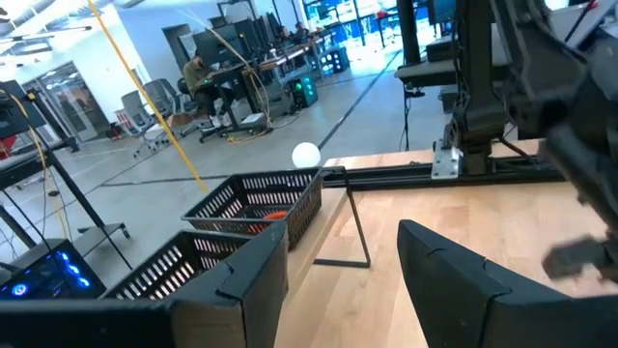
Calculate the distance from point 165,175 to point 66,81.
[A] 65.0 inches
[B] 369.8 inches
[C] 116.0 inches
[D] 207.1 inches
[C] 116.0 inches
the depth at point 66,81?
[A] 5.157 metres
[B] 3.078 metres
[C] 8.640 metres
[A] 5.157 metres
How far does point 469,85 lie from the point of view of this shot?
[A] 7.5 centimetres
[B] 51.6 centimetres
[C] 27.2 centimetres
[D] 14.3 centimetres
[B] 51.6 centimetres
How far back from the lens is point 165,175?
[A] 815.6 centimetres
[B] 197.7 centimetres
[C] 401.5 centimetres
[C] 401.5 centimetres
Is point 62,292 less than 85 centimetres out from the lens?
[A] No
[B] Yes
[A] No
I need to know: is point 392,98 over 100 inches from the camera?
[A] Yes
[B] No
[A] Yes
